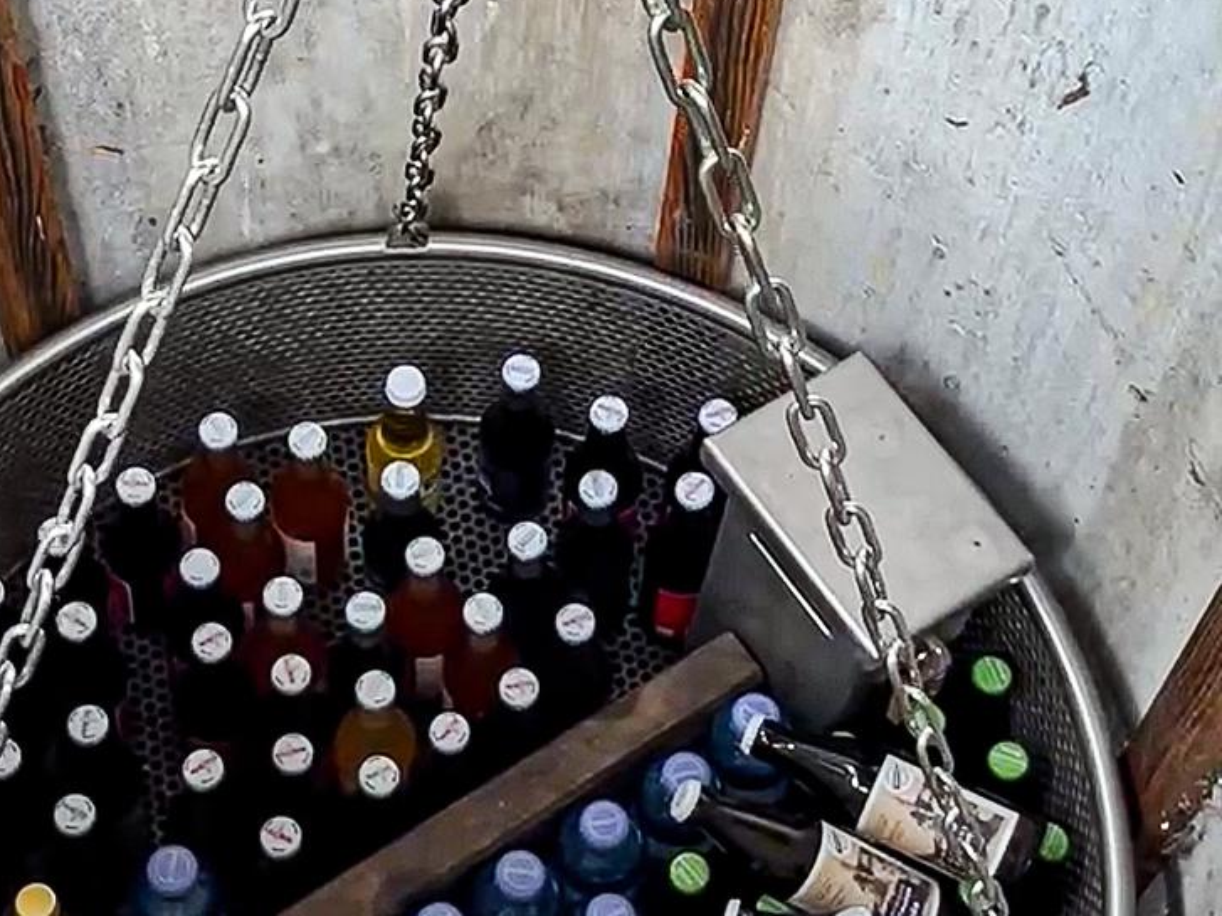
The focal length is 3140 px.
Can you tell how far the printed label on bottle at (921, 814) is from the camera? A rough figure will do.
Close to 211 centimeters.
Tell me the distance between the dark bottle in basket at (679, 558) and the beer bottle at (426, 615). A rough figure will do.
21 centimeters
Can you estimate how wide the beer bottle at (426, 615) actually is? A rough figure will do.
About 5 centimeters, judging by the image.
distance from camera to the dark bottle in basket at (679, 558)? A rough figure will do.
Around 235 centimeters.
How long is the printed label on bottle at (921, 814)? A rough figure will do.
10 centimeters end to end.
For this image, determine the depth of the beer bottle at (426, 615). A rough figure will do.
Approximately 227 centimeters.
